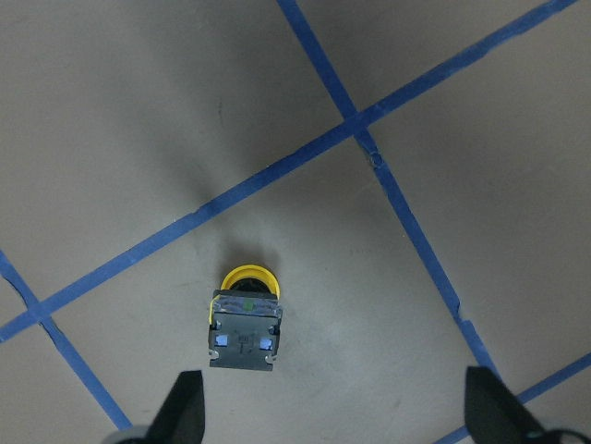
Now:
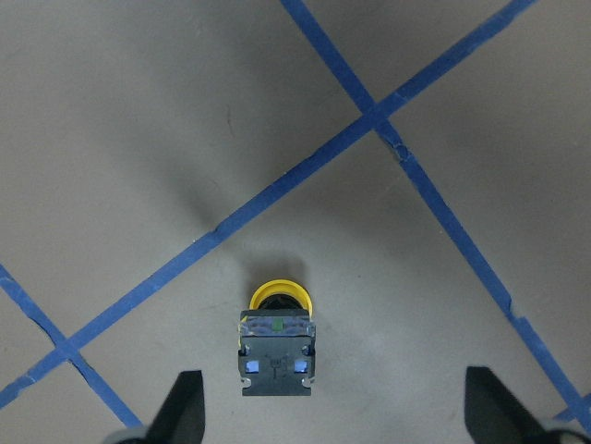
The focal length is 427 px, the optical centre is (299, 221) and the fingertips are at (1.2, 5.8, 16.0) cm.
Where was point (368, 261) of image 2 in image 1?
[335, 256]
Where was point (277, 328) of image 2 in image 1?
[247, 308]
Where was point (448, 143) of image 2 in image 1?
[419, 156]
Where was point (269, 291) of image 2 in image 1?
[241, 275]
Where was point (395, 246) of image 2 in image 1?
[361, 244]
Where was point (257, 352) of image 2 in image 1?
[227, 328]
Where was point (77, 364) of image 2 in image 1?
[47, 328]
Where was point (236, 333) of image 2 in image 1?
[207, 310]
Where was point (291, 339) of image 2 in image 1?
[259, 318]
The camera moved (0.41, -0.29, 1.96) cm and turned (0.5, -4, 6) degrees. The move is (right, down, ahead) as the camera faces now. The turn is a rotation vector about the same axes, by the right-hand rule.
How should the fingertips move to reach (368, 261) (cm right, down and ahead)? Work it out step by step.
Match in image 1: (335, 256)
Lens distortion: small
With the camera's turn undone = (335, 256) rotated by (-0.5, 4, -6) degrees = (369, 255)
Shift in y = 255 - 261 = -6 px, too small to triangulate
Estimated depth ≈ 26.7 cm
Right of the camera = (x - centre x) * depth / focal length = (368 - 299) * 26.7 / 427 = 4.3 cm
Down from the camera = (y - centre y) * depth / focal length = (261 - 221) * 26.7 / 427 = 2.5 cm
Offset = (right, down, depth) - fingertips = (4.3, 2.5, 26.7) - (1.2, 5.8, 16.0) = (3.1, -3.3, 10.7) cm
Would closing now pinch that exact spot? no
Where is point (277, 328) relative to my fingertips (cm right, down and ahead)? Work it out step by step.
Match in image 1: (247, 308)
Lens distortion: small, but the parallax is too slight for a reliable depth
Estimated depth ≈ 19.9 cm
Right of the camera = (x - centre x) * depth / focal length = (277 - 299) * 19.9 / 427 = -1.0 cm
Down from the camera = (y - centre y) * depth / focal length = (328 - 221) * 19.9 / 427 = 5.0 cm
Offset = (right, down, depth) - fingertips = (-1.0, 5.0, 19.9) - (1.2, 5.8, 16.0) = (-2.2, -0.8, 3.9) cm
Would closing now pinch that exact spot? no
